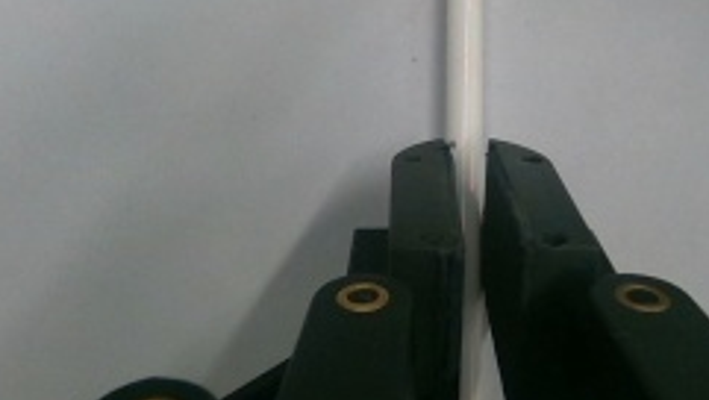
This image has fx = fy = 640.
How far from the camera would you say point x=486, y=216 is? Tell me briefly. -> The z-distance from the camera to point x=486, y=216 is 93 millimeters.
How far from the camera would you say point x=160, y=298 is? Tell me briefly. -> The z-distance from the camera to point x=160, y=298 is 104 millimeters.
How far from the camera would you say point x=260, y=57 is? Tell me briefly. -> The z-distance from the camera to point x=260, y=57 is 121 millimeters.
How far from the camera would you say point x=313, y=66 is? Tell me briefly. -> The z-distance from the camera to point x=313, y=66 is 121 millimeters.
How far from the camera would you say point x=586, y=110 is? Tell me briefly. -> The z-distance from the camera to point x=586, y=110 is 123 millimeters.
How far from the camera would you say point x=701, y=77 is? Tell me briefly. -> The z-distance from the camera to point x=701, y=77 is 129 millimeters.
